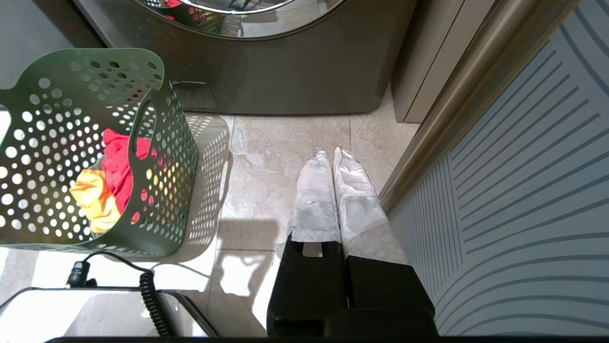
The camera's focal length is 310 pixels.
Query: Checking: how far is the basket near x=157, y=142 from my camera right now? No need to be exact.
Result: Its depth is about 552 millimetres.
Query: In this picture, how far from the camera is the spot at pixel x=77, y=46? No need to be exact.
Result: It's about 683 millimetres away.
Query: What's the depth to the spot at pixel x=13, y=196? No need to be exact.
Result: 536 millimetres from the camera.
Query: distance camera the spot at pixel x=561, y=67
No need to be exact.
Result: The depth is 198 millimetres.
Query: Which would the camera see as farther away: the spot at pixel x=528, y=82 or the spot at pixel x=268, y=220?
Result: It's the spot at pixel x=268, y=220.
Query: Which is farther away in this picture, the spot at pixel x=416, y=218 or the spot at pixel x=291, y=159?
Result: The spot at pixel x=291, y=159, it's more distant.
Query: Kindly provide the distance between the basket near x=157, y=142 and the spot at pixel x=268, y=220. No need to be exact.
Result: Looks like 312 millimetres.
